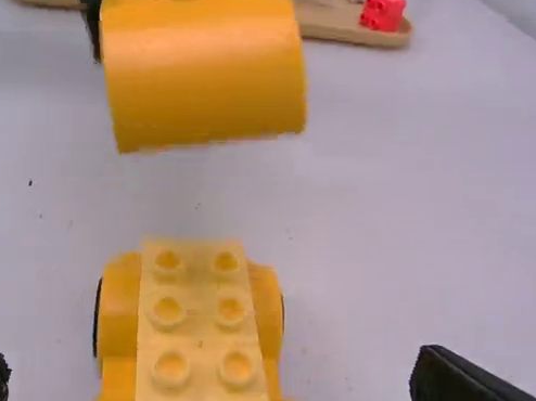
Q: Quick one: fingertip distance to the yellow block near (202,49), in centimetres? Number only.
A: 6.7
